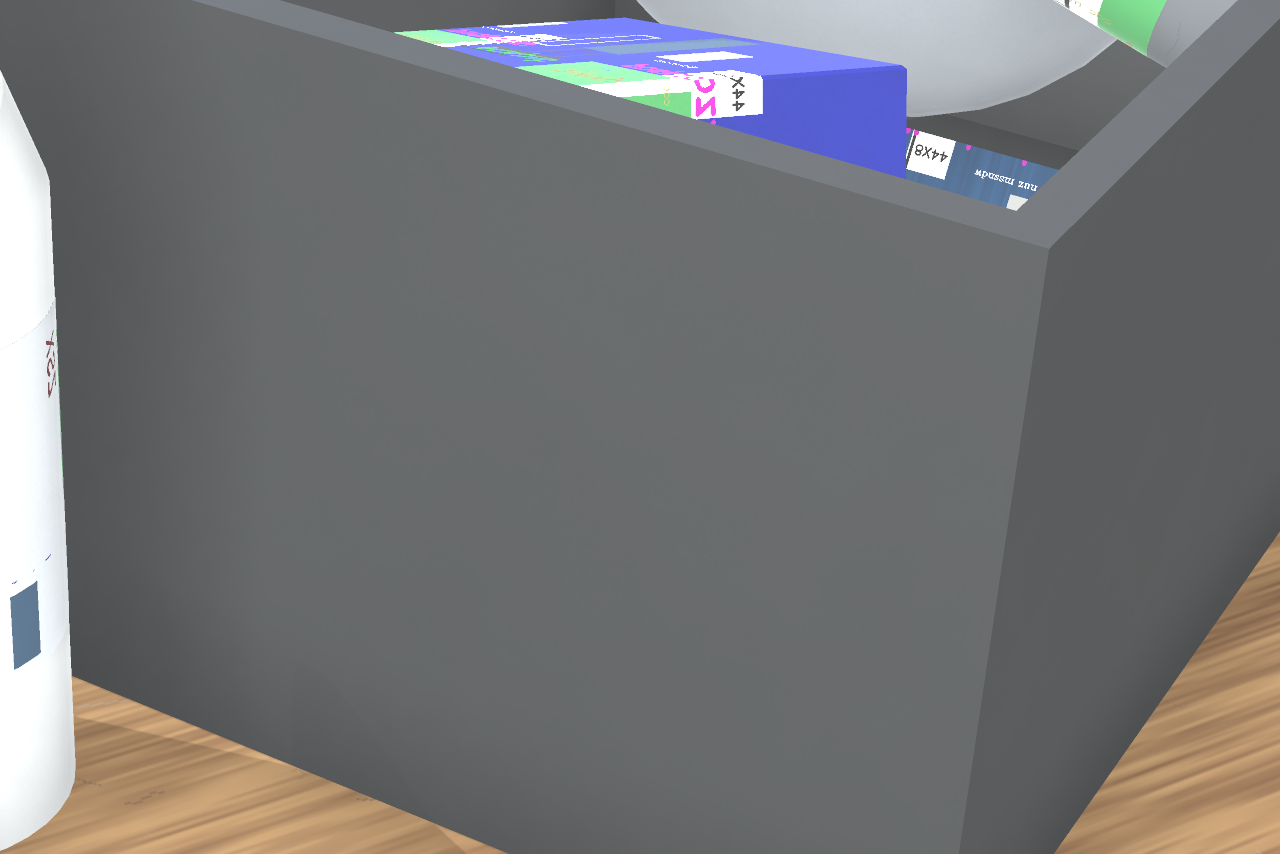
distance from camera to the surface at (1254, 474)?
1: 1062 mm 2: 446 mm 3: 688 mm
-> 3: 688 mm
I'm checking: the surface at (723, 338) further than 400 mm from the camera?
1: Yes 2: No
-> 1: Yes
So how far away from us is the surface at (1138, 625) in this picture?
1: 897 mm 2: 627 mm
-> 2: 627 mm
